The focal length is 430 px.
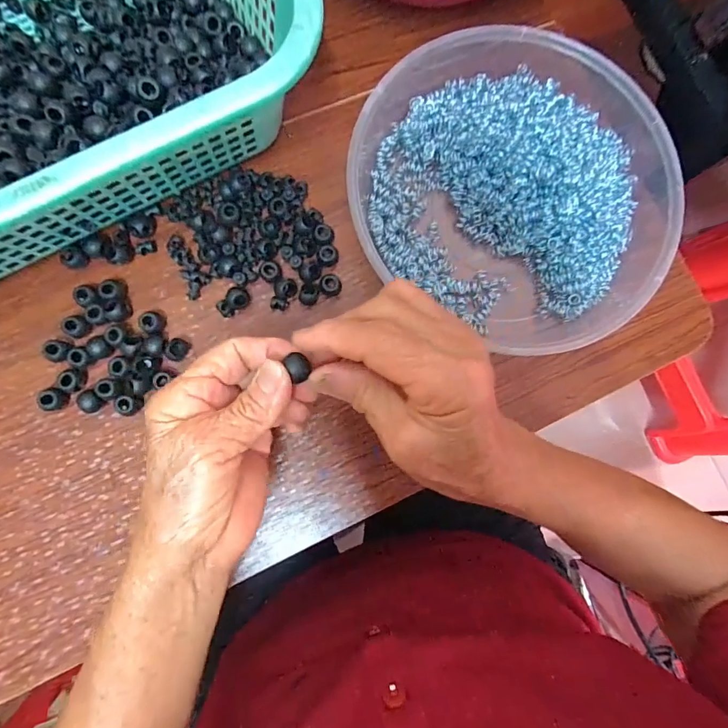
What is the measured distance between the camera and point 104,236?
30.3cm

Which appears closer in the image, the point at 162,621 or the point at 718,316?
the point at 162,621

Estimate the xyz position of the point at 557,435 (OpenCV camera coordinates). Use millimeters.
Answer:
(476, 175, 1046)

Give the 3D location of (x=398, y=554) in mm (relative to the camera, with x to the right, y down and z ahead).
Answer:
(31, 166, 374)

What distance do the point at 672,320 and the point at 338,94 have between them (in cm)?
31.4

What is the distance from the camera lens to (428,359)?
0.577 feet

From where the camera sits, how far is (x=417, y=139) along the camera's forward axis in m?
0.314

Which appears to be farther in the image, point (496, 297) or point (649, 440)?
point (649, 440)

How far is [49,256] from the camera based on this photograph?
29.5 centimetres

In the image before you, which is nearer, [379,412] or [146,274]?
[379,412]

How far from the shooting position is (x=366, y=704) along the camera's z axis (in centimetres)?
23.4

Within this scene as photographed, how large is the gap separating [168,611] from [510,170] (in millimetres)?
331

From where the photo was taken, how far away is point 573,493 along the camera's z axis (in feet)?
0.733

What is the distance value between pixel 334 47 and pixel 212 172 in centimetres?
15.1

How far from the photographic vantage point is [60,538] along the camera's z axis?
28.3 centimetres

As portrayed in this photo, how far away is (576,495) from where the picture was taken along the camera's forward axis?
224 millimetres

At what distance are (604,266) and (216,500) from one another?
0.976 feet

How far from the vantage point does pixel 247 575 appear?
0.285 meters

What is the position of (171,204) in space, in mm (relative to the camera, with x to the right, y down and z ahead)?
(-137, -114, 307)

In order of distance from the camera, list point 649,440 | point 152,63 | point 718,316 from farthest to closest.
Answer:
1. point 718,316
2. point 649,440
3. point 152,63

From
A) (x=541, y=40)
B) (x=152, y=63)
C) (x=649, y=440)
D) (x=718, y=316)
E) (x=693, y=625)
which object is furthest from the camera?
(x=718, y=316)

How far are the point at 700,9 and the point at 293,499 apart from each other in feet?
1.816

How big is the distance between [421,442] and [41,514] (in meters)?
0.262
